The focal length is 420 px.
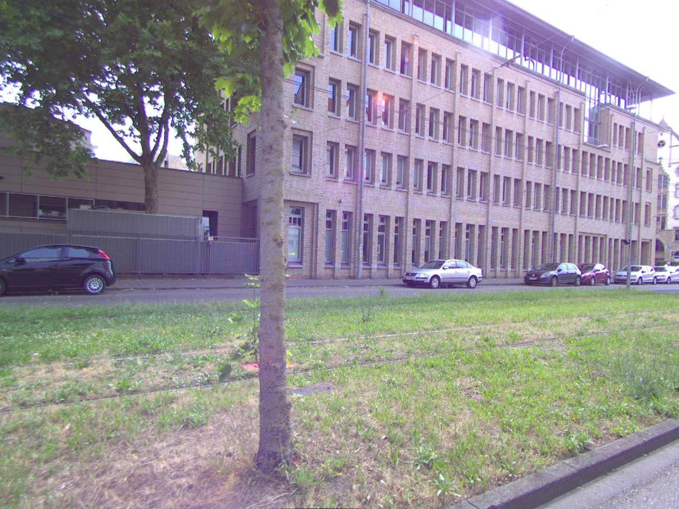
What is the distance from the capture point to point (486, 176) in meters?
29.6

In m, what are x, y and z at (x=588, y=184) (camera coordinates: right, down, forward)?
(21.49, -5.79, 37.05)

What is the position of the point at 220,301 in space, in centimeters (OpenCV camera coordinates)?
(-297, 112, 1028)

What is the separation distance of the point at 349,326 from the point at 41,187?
56.4 feet

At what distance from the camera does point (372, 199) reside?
24099 millimetres

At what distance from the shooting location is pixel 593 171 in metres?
37.4

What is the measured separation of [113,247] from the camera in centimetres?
1684

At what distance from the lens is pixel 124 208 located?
64.5 ft

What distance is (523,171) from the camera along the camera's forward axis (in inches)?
1254

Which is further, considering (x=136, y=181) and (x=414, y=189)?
(x=414, y=189)

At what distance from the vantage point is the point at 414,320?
8521 mm

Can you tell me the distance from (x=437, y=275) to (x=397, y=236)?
5514 mm

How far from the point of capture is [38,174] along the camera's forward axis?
1775 cm

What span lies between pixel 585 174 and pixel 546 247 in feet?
27.1

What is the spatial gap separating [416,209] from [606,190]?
23370 millimetres

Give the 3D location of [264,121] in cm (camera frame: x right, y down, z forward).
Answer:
(-45, -76, 246)

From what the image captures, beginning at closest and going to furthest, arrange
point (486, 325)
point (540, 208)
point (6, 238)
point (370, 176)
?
point (486, 325), point (6, 238), point (370, 176), point (540, 208)

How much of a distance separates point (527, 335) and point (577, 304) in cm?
627

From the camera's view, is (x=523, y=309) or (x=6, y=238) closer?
(x=523, y=309)

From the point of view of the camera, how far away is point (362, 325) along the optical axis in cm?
778

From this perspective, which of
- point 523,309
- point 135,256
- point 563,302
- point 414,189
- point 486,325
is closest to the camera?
point 486,325

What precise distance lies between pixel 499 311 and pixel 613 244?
3710cm

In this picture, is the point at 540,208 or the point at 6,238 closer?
the point at 6,238
